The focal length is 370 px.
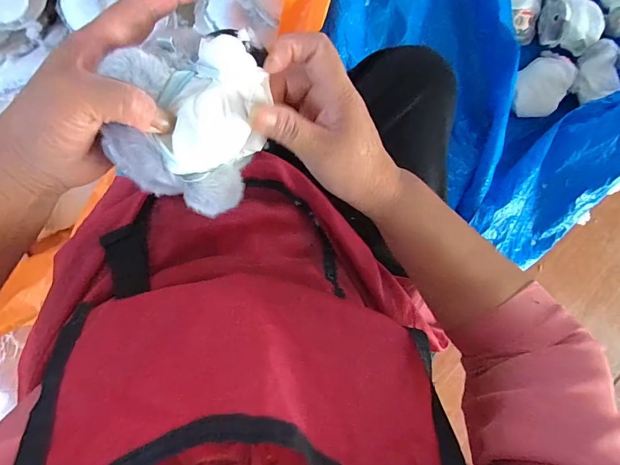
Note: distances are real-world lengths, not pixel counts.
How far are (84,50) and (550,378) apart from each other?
36.6 cm

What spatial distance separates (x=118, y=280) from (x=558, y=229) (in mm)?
944

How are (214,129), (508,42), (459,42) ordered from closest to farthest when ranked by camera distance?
(214,129) → (508,42) → (459,42)

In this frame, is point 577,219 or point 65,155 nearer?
point 65,155

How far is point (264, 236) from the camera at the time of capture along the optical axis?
390 mm

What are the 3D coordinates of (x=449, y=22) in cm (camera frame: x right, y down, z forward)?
(32.0, -48.2, 85.8)

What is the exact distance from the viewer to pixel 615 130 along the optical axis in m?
0.774

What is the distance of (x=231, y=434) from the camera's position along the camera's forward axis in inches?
6.05

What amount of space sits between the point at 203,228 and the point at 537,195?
0.807 m

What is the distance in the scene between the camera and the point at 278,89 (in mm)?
269

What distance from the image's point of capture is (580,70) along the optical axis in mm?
850

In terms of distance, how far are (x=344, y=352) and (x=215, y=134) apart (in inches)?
6.41

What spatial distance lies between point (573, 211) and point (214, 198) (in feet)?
2.986

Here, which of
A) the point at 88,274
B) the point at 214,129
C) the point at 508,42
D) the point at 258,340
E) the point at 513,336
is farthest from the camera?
the point at 508,42

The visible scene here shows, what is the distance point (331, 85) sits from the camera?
9.87 inches

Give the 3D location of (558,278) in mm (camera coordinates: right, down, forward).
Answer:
(612, 114, 919)

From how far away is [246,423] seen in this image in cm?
15.6

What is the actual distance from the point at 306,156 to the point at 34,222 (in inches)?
7.62

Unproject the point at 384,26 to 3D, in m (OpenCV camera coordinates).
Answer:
(0.163, -0.452, 0.818)

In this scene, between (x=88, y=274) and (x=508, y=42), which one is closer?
(x=88, y=274)

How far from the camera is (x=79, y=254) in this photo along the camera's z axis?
36.3cm

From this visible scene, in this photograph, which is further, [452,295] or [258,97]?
[452,295]

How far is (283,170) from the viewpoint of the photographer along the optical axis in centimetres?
40.7
